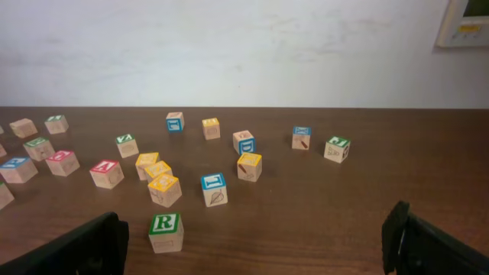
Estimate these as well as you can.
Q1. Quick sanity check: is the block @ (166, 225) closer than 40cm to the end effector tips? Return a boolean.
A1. True

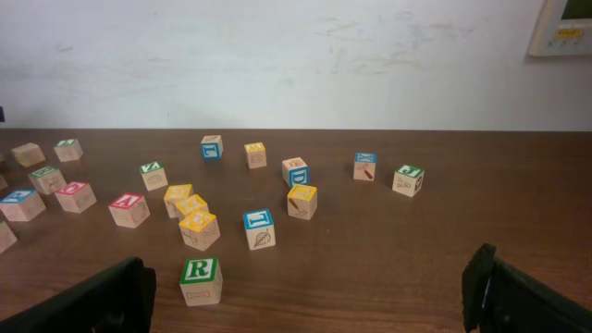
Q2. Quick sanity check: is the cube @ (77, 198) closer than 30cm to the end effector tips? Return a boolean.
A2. False

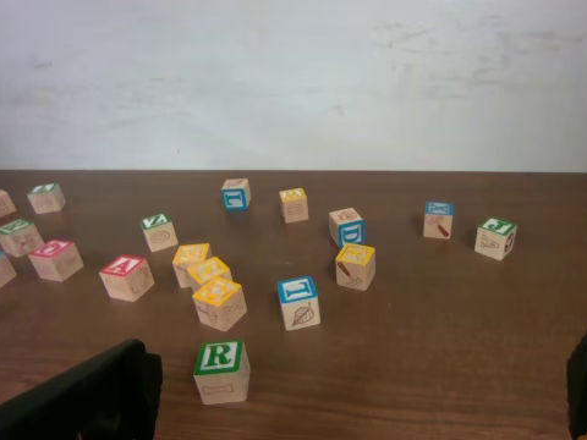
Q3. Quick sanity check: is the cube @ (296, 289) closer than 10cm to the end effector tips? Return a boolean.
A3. False

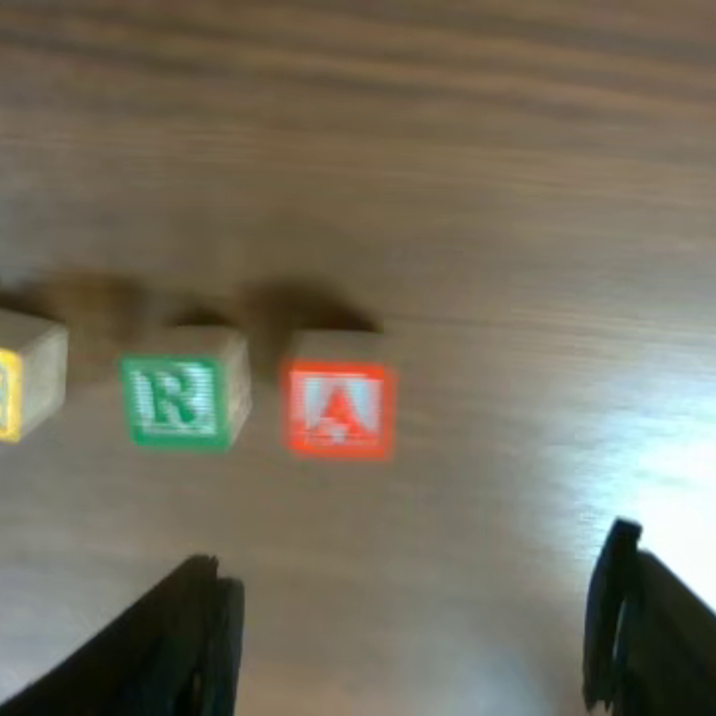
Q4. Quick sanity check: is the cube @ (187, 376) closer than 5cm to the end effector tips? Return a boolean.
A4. False

